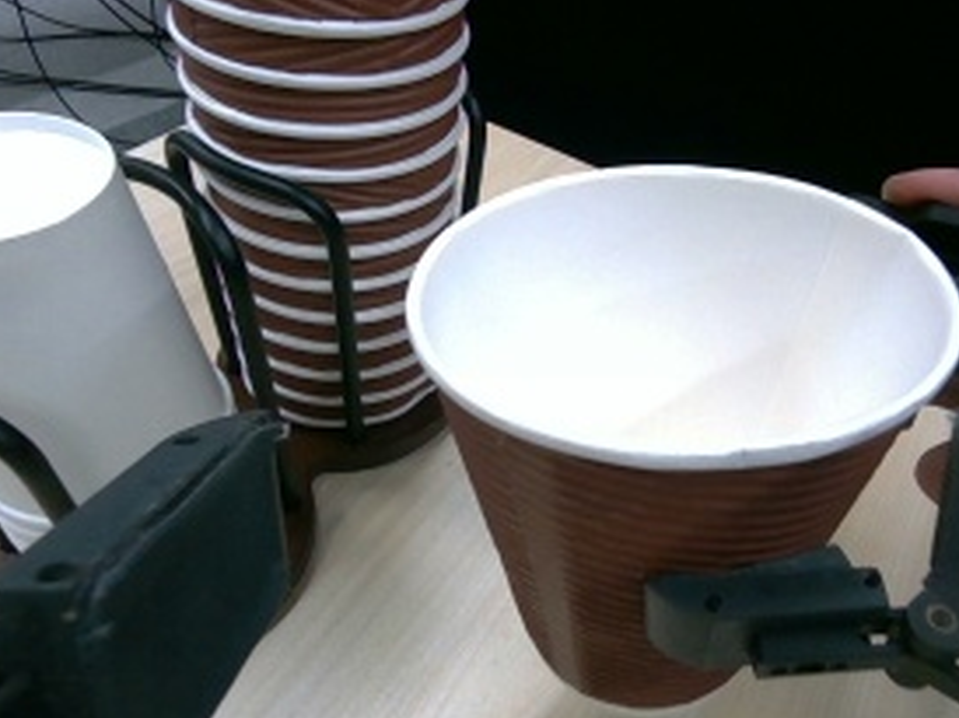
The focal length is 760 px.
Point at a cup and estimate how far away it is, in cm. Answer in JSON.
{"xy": [687, 327], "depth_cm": 17.4}
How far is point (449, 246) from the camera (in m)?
0.145
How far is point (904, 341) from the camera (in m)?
0.138
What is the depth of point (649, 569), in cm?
12.9
